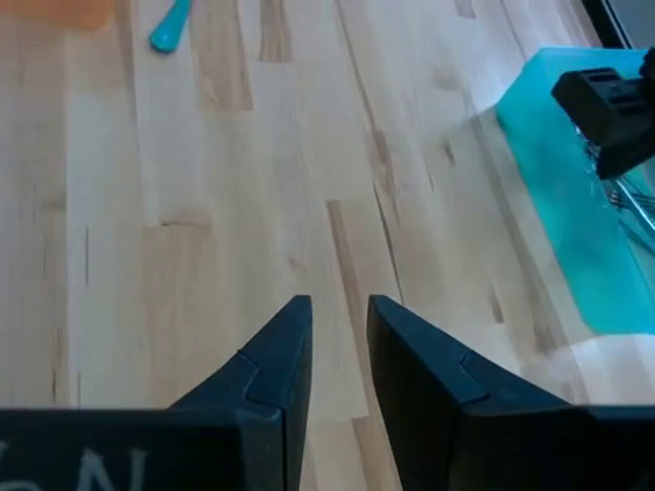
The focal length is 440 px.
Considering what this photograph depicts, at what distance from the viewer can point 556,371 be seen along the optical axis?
1.179 feet

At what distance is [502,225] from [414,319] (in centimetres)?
33.2

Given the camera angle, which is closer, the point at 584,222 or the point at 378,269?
the point at 378,269

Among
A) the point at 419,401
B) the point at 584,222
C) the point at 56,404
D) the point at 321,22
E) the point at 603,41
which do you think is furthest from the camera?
the point at 603,41

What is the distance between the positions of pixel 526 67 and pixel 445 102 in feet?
0.242

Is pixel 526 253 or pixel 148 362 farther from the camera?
pixel 526 253

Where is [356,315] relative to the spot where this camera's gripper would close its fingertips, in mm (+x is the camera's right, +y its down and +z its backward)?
(15, 32, -207)

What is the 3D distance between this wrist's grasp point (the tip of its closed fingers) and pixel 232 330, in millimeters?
189

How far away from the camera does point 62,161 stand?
11.04 inches

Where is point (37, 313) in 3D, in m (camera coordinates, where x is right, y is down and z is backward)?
(-0.168, 0.039, -0.247)

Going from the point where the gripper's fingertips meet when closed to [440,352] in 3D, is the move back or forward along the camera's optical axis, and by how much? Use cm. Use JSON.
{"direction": "back", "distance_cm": 3.3}

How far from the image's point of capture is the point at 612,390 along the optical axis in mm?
372

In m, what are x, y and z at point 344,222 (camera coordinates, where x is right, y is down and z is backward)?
(0.012, -0.017, -0.339)

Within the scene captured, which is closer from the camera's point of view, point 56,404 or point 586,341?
point 56,404

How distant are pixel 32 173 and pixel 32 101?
55mm

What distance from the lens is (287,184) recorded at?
333 mm

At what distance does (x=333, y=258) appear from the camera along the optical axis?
1.068 ft

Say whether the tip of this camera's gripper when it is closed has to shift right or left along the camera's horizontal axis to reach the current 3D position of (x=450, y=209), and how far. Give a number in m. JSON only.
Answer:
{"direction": "right", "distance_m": 0.098}

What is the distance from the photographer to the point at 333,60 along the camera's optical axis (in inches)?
15.43

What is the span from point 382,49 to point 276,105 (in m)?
0.133

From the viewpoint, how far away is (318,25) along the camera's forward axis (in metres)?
0.400

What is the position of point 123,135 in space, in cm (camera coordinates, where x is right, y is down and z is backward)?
(-14.2, -7.6, -30.1)

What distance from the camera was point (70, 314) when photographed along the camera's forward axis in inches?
9.96

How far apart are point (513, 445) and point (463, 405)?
0.036ft

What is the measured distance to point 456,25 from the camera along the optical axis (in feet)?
1.533

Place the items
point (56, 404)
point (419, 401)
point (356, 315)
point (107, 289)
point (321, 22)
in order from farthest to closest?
point (321, 22) > point (356, 315) > point (107, 289) > point (56, 404) > point (419, 401)

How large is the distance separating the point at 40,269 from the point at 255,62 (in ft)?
0.743
